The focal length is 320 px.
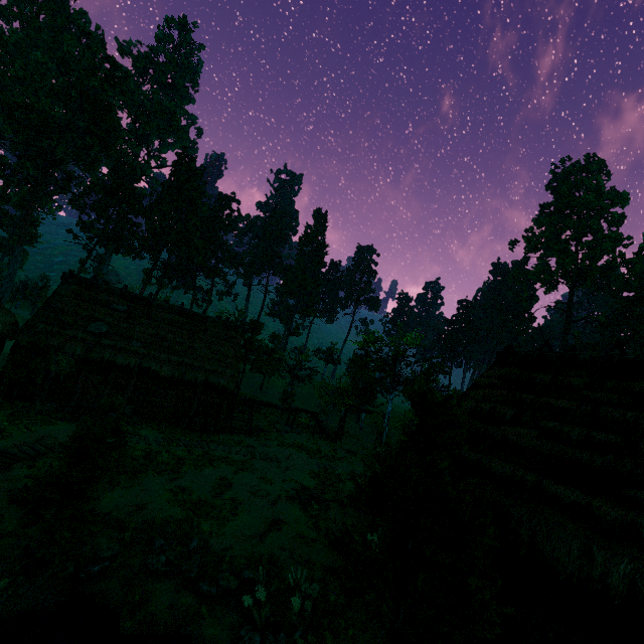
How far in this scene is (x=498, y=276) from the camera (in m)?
69.1

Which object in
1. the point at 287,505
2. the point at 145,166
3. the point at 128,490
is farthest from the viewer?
the point at 145,166

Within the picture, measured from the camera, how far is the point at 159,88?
60188 millimetres

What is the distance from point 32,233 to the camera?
5359cm

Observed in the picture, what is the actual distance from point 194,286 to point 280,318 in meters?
16.5

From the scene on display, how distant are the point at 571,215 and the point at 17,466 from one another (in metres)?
79.8

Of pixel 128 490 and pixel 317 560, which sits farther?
pixel 128 490

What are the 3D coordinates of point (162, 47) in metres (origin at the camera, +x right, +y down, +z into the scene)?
(-30.03, -51.63, 60.62)

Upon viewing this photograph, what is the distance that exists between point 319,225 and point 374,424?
45.4 meters

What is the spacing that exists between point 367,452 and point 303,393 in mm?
23697

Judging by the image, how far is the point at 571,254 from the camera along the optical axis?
50281mm

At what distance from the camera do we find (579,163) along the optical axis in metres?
59.6

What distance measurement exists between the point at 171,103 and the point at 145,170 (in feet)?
38.8

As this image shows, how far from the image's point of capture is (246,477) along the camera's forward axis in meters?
15.0

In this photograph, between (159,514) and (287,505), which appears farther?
(287,505)

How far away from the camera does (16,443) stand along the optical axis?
523 inches

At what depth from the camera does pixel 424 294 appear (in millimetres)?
76625

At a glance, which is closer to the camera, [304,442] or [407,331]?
[304,442]

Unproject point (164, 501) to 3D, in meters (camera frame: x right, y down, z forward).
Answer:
(-5.65, 6.45, 11.56)

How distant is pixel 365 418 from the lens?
51.2 meters

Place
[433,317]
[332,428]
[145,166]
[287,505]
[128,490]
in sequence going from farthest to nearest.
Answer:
[433,317]
[145,166]
[332,428]
[287,505]
[128,490]

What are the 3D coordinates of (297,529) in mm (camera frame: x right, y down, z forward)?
(-886, 7472, 11578)

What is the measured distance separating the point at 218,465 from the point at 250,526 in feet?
16.2
